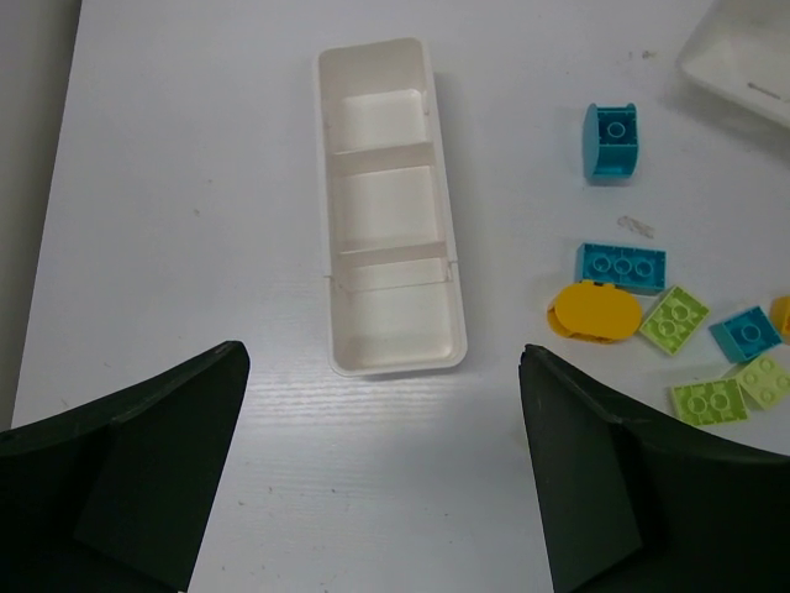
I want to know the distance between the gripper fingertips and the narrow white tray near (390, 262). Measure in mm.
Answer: Distance from the claw tips to the narrow white tray near (390, 262) is estimated at 269 mm.
